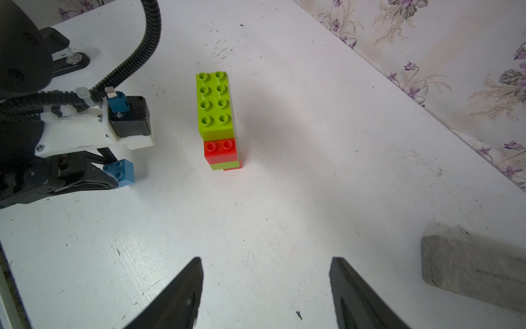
**If the right side of the image is trimmed away right up to the gripper, is the small blue brick seen at column 122, row 170 removed?
[1] yes [2] no**
2

**Which direction, right or left from the camera's perspective, does the small blue brick seen at column 122, row 170 travel if someone pushes it directly away from the grey flat block seen at column 469, row 267?
[1] left [2] right**
1

